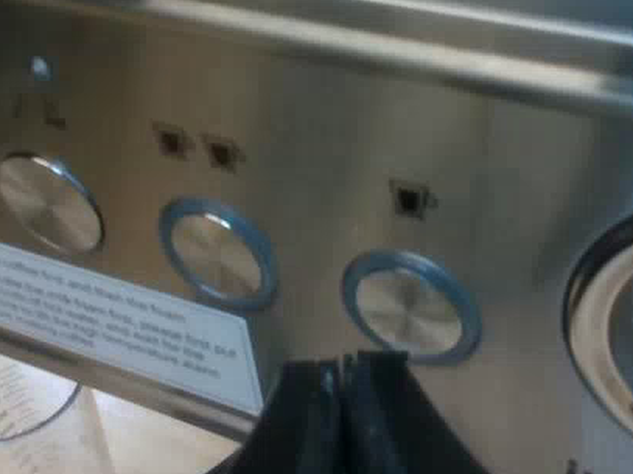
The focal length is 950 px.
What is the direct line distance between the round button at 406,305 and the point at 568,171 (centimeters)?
About 3.4 cm.
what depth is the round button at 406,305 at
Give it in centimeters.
12.8 cm from the camera.
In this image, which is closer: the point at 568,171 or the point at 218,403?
The point at 568,171 is closer to the camera.
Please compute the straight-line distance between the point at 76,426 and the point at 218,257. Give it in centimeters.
About 22.0 cm apart.
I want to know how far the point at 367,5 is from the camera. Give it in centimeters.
Approximately 10.1 cm.
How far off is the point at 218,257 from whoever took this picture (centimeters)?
I'd say 14.0 cm.
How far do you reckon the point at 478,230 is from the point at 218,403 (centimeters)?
About 7.0 cm apart.
